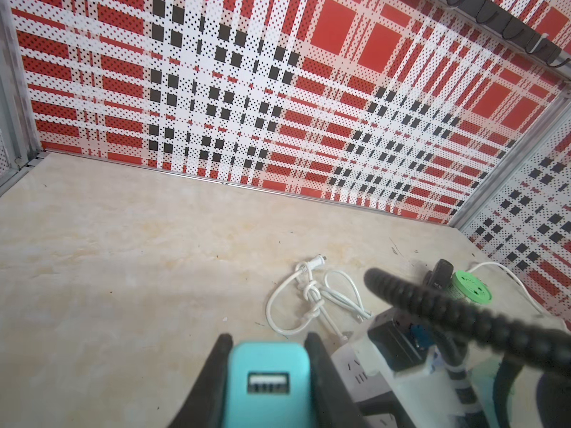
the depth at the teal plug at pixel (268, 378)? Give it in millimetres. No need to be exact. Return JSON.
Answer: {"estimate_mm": 72}
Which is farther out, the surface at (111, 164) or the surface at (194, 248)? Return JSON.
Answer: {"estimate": "surface at (111, 164)"}
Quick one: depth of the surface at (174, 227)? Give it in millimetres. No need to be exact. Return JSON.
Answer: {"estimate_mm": 397}
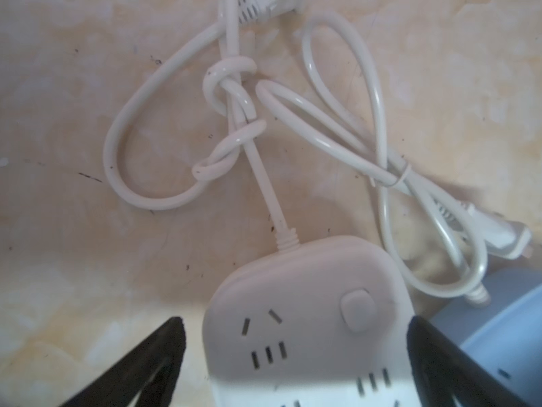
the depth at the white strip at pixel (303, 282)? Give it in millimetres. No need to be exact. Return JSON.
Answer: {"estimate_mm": 105}
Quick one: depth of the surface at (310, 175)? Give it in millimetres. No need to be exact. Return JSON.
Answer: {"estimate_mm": 136}
